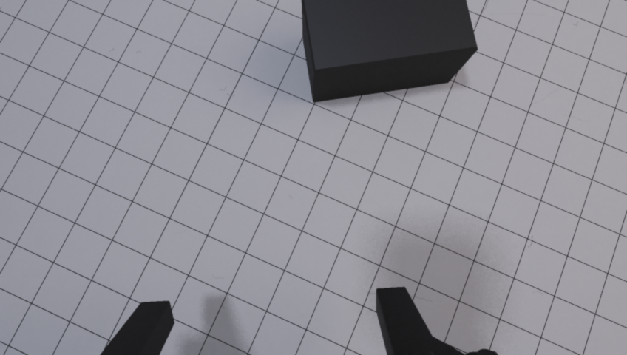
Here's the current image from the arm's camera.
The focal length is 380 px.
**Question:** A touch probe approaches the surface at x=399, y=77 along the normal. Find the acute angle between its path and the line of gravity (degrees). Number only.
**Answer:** 90

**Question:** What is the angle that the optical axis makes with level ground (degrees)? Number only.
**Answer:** 81

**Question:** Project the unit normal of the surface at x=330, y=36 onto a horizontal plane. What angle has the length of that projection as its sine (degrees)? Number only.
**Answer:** 0

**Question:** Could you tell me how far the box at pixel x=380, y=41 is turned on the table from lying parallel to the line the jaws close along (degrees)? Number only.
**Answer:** 5

